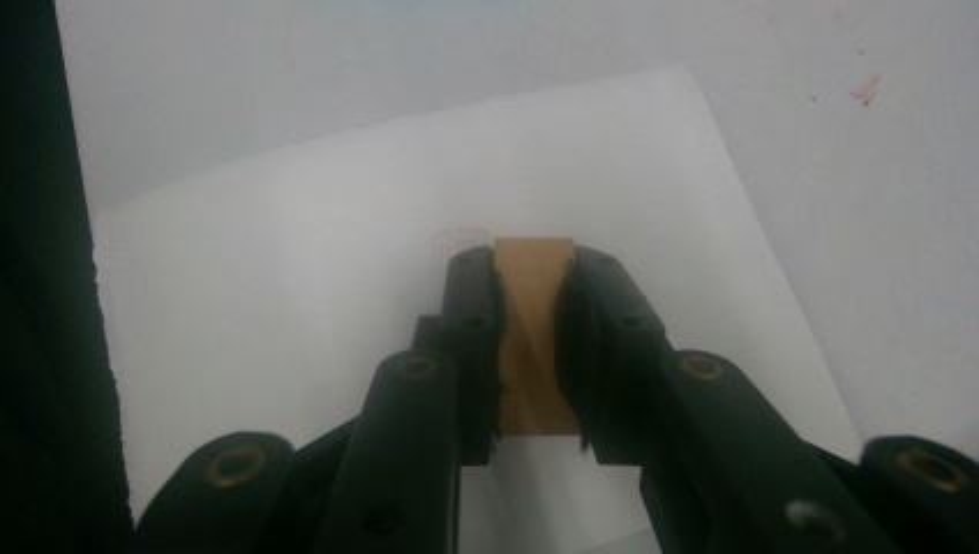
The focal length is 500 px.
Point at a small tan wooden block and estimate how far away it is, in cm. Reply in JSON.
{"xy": [532, 335], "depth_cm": 9.2}
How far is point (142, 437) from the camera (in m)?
0.10
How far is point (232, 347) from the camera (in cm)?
10.6
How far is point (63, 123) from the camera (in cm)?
11.9
